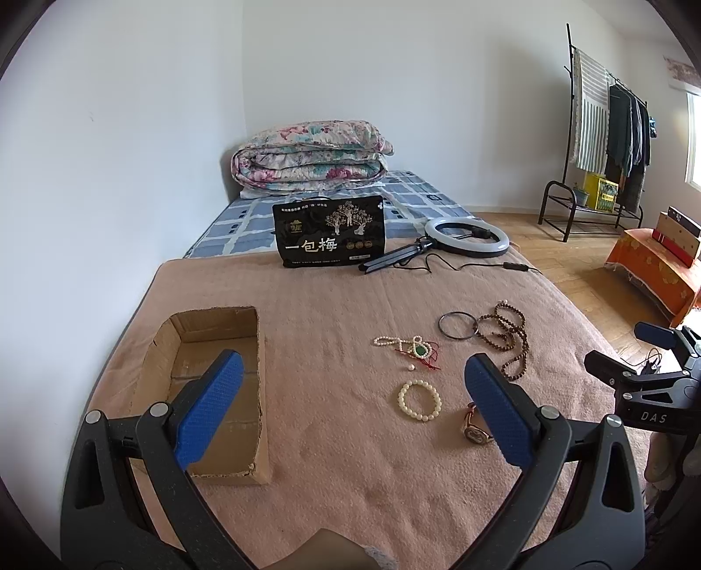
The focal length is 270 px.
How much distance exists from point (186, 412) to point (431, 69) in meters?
1.92

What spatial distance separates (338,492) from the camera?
219mm

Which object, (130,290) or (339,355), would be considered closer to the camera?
(339,355)

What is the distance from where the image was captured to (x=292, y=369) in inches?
14.48

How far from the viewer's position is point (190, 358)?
362 millimetres

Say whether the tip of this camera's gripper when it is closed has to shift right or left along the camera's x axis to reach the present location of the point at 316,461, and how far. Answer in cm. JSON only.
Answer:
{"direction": "left", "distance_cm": 3.9}

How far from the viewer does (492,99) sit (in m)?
1.41

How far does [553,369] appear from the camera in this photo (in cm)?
32.6

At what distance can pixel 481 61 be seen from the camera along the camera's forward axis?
125.3cm

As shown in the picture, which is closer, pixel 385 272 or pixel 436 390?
pixel 436 390

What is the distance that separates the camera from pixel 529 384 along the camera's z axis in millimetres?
314

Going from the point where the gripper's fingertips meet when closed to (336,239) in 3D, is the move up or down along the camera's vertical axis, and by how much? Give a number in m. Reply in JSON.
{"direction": "up", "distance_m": 0.115}

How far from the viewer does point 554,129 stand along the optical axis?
4.912ft

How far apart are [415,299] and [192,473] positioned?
0.46 meters

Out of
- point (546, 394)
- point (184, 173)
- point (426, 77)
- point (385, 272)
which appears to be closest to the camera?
point (546, 394)

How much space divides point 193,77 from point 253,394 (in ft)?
3.46

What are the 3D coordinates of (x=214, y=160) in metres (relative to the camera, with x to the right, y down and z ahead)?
(-0.578, -0.487, 0.960)

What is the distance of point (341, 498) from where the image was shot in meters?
0.21

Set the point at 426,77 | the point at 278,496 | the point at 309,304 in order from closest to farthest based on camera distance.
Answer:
the point at 278,496
the point at 309,304
the point at 426,77

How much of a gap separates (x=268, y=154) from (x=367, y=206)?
752mm

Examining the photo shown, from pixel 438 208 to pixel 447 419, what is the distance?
2.834ft

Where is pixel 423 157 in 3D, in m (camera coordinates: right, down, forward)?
(0.475, -0.783, 1.620)

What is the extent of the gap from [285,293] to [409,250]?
0.969 feet

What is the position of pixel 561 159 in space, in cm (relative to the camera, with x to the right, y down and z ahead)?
(180.1, -100.2, 163.8)

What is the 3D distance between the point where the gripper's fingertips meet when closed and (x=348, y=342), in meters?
0.29

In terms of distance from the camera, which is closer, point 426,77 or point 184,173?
point 184,173

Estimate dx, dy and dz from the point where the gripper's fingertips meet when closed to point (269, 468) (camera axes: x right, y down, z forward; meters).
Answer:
(-0.090, 0.177, 0.103)
